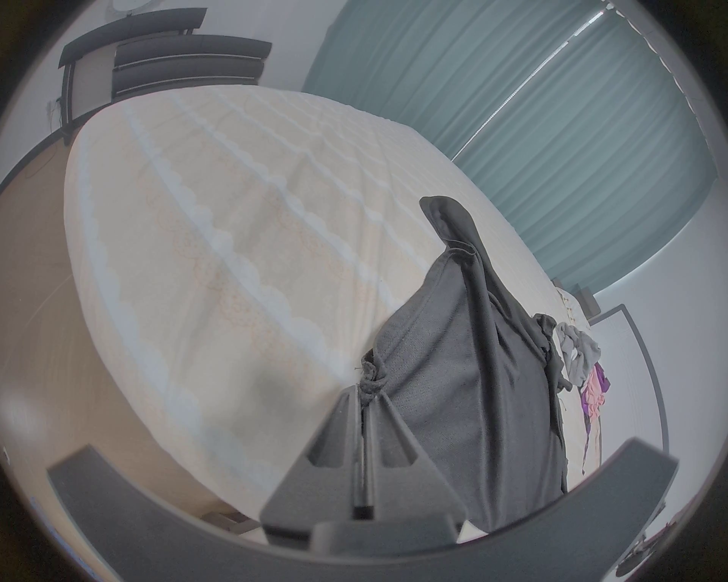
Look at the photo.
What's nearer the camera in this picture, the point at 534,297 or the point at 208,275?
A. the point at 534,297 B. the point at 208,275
B

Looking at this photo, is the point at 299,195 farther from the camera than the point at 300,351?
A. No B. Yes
B

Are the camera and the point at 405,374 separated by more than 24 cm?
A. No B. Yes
A

